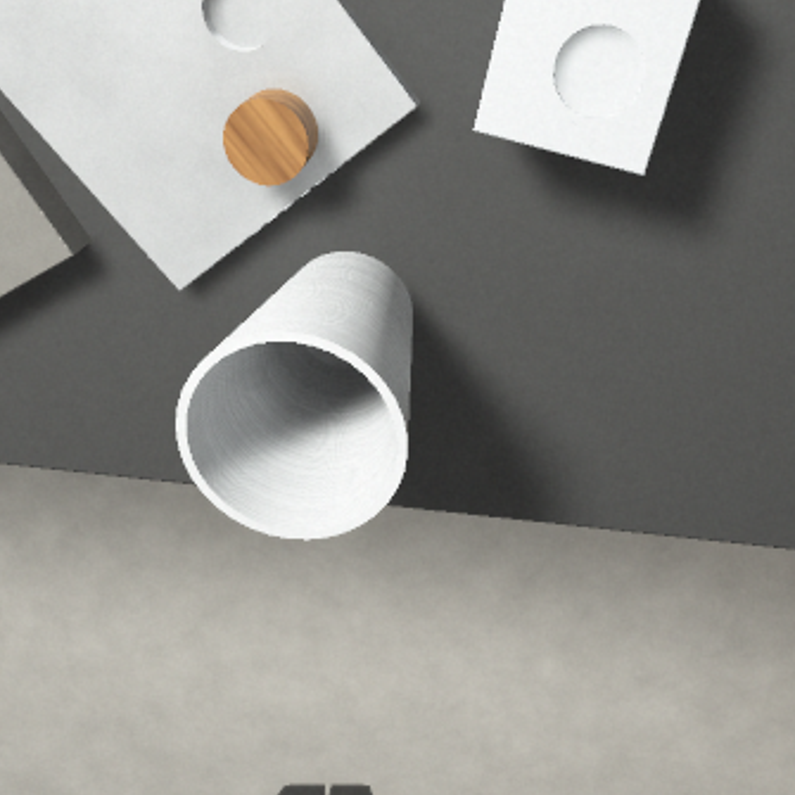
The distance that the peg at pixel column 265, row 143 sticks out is 0.02 meters.
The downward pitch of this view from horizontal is 64 degrees.
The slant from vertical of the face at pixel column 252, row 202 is 90 degrees.
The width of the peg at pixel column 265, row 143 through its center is 0.03 meters.
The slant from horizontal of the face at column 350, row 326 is 84 degrees.
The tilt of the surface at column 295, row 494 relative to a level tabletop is 84 degrees.
